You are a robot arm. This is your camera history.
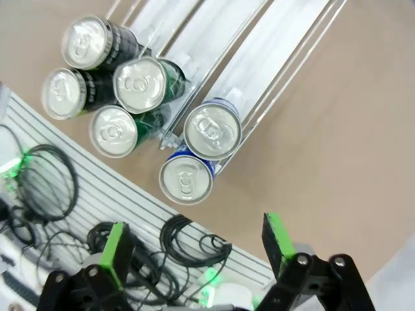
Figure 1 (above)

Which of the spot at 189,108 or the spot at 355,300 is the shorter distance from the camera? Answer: For the spot at 189,108 versus the spot at 355,300, closer to the camera is the spot at 355,300.
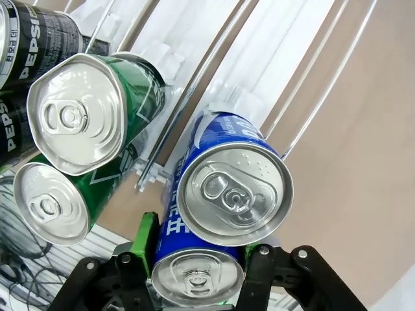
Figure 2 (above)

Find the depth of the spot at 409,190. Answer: Looking through the camera, the spot at 409,190 is about 26.8 cm away.
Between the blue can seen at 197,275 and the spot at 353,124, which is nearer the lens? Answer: Comparing the spot at 353,124 with the blue can seen at 197,275, the nearer to the camera is the blue can seen at 197,275.
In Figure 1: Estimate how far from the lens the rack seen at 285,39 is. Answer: Judging by eye, the rack seen at 285,39 is 28.9 cm from the camera.
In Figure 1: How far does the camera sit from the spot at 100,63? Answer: The distance between the lens and the spot at 100,63 is 19.2 cm.
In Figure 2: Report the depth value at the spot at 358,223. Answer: The spot at 358,223 has a depth from the camera of 28.4 cm.
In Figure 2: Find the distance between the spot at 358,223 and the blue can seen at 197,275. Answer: As the crow flies, the spot at 358,223 to the blue can seen at 197,275 is 28.4 cm.
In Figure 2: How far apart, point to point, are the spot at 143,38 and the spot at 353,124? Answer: Between the spot at 143,38 and the spot at 353,124, the distance is 23.8 cm.
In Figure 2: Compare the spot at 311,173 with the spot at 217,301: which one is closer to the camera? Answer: Between the spot at 311,173 and the spot at 217,301, the one closer to the camera is the spot at 217,301.
